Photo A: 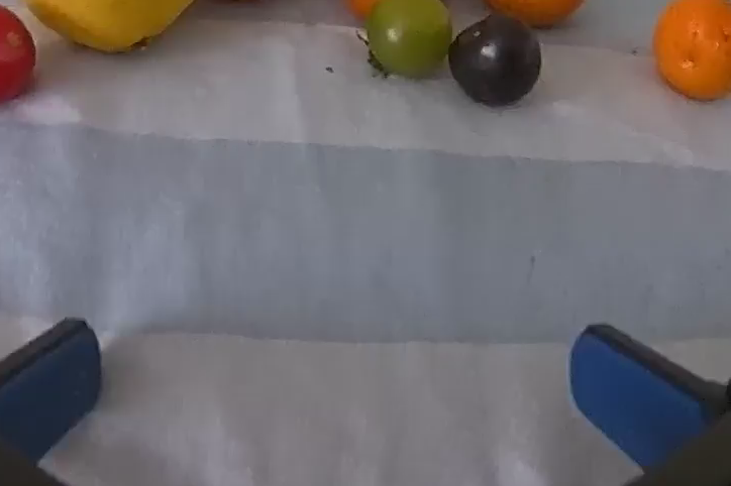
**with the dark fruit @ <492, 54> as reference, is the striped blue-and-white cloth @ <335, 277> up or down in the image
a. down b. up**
a

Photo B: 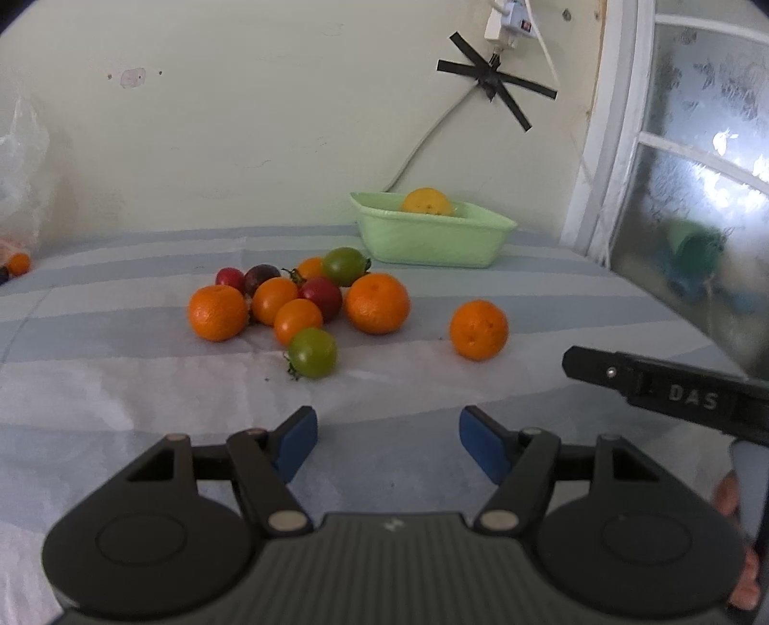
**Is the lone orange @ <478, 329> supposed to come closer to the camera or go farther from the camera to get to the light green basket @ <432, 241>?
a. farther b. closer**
a

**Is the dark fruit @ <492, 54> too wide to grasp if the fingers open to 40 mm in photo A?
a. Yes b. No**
b

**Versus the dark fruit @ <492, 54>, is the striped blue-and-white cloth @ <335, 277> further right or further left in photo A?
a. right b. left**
b

